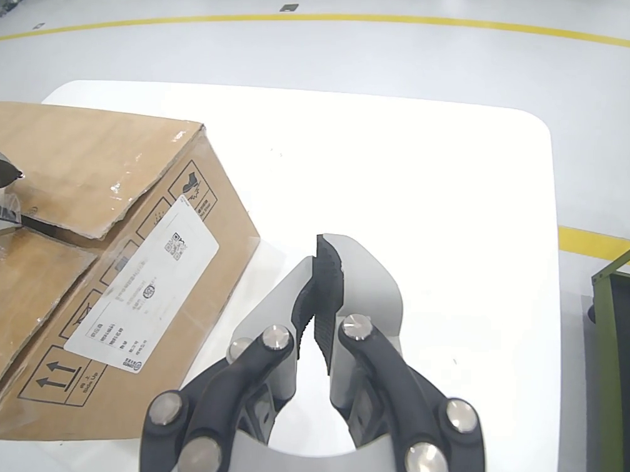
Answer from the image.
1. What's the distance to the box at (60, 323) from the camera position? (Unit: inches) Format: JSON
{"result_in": 6.6}
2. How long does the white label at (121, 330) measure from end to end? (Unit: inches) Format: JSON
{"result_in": 4.9}
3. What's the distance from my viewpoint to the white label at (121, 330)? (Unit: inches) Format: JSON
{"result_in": 8.2}
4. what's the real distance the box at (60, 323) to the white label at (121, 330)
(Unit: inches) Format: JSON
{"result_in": 1.7}
